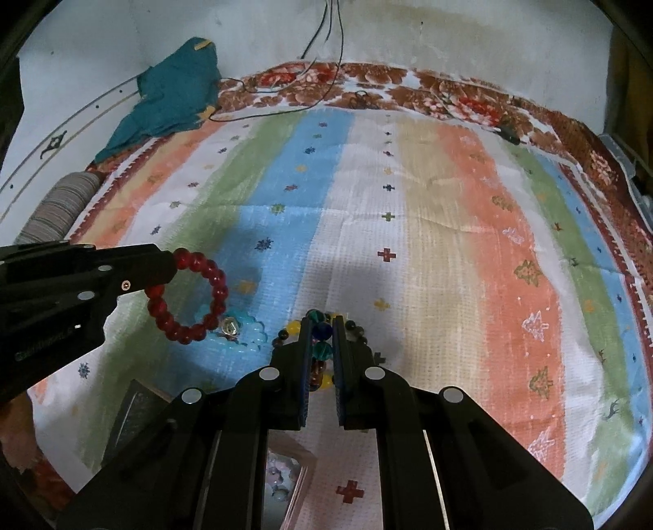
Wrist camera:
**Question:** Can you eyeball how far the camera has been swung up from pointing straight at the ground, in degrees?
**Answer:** 36 deg

